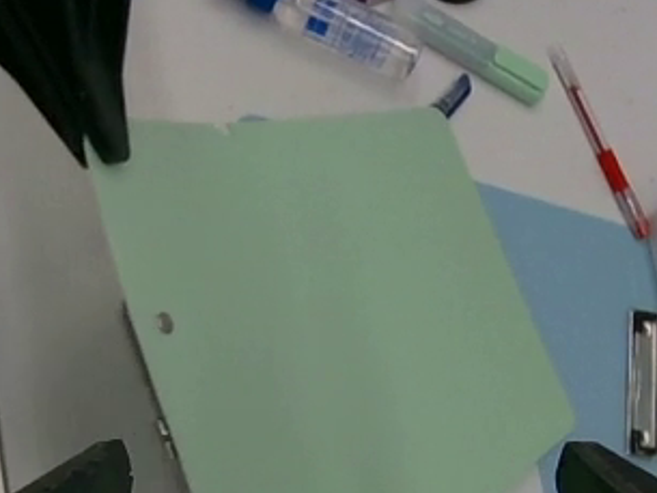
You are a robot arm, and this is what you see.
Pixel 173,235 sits 12.1 in from the camera.
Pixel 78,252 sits 17.4 in from the camera.
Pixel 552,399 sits 19.9 in from the camera.
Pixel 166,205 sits 12.2 in from the camera.
